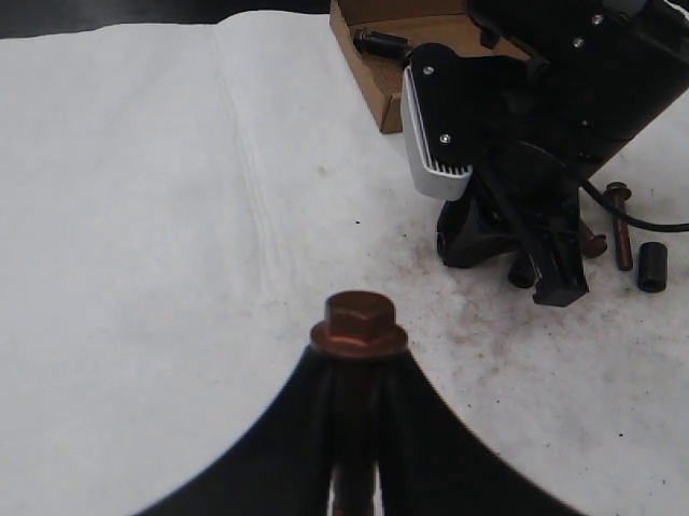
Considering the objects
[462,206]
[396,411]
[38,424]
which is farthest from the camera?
[462,206]

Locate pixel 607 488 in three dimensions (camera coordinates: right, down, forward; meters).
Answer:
(0.145, 0.140, 0.296)

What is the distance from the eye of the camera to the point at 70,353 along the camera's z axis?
303mm

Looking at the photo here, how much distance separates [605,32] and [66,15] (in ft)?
1.50

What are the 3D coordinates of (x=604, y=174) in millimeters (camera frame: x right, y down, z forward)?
(214, -50, 442)

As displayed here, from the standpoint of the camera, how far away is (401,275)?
36.0cm

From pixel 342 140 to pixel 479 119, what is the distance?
19.3 cm

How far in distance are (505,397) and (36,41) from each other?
1.509ft

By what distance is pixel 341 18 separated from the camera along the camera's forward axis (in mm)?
474

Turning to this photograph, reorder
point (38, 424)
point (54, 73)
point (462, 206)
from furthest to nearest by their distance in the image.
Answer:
point (54, 73), point (462, 206), point (38, 424)

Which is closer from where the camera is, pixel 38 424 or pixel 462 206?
pixel 38 424

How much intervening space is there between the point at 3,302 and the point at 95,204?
3.26 inches

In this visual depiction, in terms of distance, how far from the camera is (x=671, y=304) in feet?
1.23

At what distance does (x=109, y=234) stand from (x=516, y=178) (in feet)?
0.84

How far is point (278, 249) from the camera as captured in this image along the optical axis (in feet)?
1.18

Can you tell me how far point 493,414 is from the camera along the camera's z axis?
31.3 centimetres

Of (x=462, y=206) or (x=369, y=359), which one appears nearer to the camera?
(x=369, y=359)

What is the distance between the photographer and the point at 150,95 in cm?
43.0

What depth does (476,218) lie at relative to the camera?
30.5 centimetres

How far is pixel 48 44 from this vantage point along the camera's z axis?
0.45 m

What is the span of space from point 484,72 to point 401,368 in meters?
0.19

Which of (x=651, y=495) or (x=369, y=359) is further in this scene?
(x=651, y=495)

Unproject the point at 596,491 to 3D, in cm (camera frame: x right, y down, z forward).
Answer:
(13.8, 14.1, 29.5)
